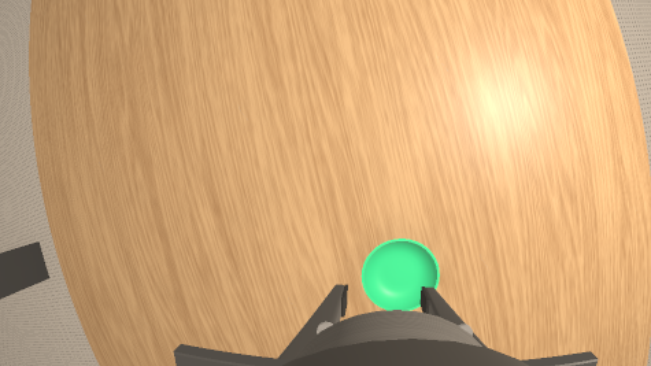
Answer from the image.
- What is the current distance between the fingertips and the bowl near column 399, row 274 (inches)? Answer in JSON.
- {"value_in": 11.4}
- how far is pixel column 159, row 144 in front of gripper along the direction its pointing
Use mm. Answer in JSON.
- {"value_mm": 282}
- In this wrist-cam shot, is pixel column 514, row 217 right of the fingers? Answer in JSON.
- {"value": true}
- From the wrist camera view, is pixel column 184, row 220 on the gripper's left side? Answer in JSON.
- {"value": true}
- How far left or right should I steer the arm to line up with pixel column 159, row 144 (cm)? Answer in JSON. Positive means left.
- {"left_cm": 30.5}
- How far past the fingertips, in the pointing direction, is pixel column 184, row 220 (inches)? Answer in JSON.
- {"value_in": 11.1}
